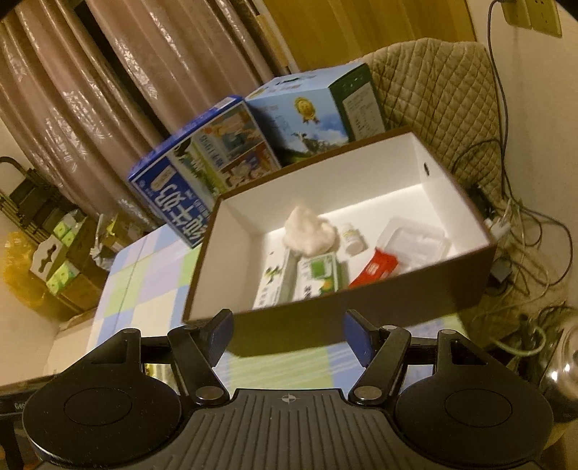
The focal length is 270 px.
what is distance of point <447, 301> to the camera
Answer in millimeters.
248 millimeters.

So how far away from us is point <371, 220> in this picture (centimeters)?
The depth is 42.2 centimeters.

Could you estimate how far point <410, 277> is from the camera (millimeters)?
Point <410, 277> sits about 213 millimeters away.

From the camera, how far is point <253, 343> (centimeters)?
I'd estimate 32.4 centimeters.

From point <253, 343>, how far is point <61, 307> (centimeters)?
Estimated: 159.3 centimeters.

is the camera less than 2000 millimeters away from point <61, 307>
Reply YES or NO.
YES

